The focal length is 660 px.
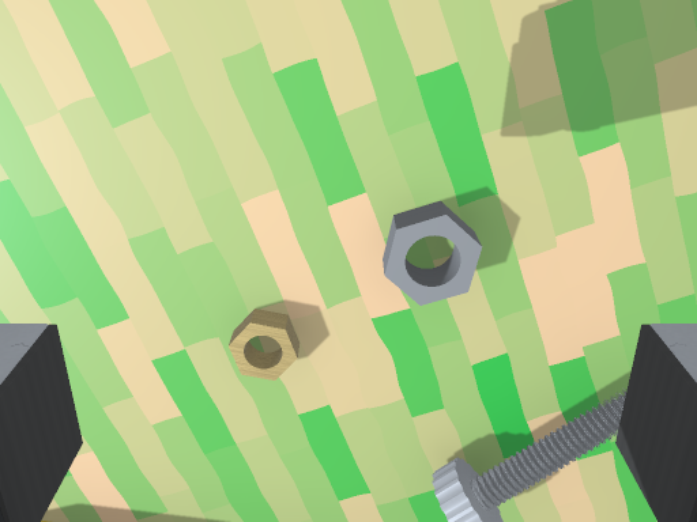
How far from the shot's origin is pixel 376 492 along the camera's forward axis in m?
0.24

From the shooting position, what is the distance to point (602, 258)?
0.21 meters

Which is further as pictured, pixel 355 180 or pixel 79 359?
pixel 79 359

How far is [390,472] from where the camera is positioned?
0.24m

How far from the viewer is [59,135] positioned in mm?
193

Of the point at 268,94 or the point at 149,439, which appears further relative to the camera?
the point at 149,439

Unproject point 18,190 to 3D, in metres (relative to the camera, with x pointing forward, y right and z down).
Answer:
(0.199, -0.100, -0.021)

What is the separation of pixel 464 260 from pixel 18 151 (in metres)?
0.14

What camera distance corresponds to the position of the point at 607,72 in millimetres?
185

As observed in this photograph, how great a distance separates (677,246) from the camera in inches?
8.06

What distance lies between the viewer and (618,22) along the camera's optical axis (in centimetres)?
18.0

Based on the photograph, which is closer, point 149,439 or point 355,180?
point 355,180

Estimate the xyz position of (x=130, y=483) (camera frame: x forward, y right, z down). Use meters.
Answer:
(0.242, -0.080, 0.082)

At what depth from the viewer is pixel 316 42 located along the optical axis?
182mm

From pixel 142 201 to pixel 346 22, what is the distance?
0.265 feet

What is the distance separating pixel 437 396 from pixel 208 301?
0.276 feet

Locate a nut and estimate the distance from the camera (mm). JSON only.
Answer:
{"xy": [439, 276], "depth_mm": 201}

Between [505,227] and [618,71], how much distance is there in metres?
0.05

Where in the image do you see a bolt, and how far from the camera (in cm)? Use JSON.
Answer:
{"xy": [523, 469], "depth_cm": 21.6}
